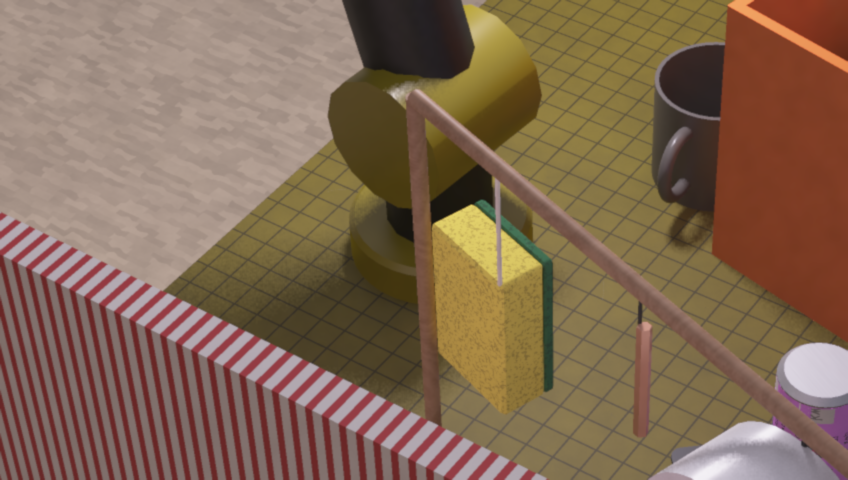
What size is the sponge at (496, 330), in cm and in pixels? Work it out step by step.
True span ≈ 11.3 cm
Edge pixels: (490, 206), (501, 412)
Apparent span = √((501 - 490)² + (412 - 206)²) = 206 px
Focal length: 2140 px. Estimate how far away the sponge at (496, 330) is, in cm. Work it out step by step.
Distance = focal length × true span / apparent span = 2140 × 11.3 / 206 = 117.4 cm
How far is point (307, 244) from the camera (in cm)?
157.0
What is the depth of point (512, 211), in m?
1.534
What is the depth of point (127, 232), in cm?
252.7
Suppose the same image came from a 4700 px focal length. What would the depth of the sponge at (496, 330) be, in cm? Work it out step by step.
Distance = focal length × true span / apparent span = 4700 × 11.3 / 206 = 257.8 cm
